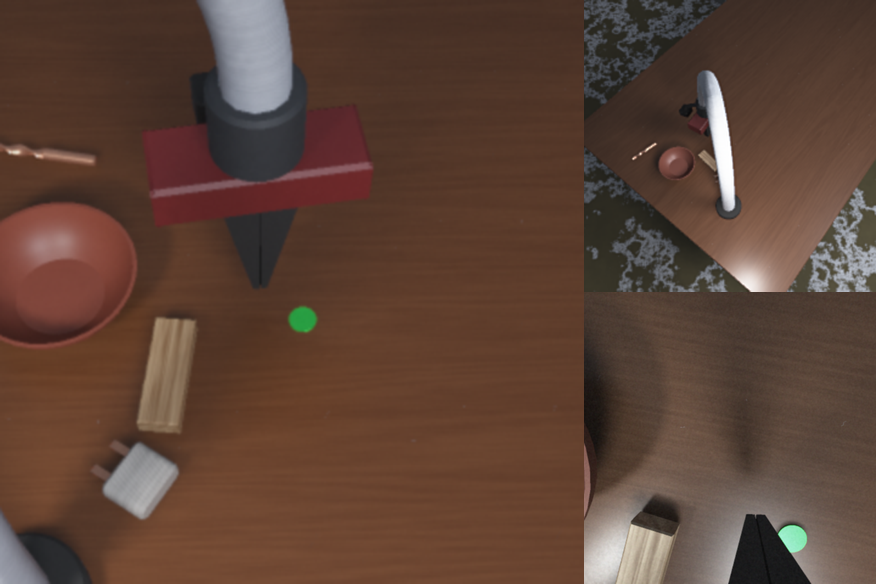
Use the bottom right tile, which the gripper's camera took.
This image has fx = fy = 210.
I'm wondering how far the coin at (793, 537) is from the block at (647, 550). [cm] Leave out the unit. 10.2
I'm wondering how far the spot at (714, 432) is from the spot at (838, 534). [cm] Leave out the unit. 11.7
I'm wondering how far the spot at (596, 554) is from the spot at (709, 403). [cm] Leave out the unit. 14.7
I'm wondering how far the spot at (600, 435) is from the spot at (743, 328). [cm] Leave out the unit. 12.3
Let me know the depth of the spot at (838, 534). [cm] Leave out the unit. 15.2
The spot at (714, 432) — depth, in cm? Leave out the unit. 14.6
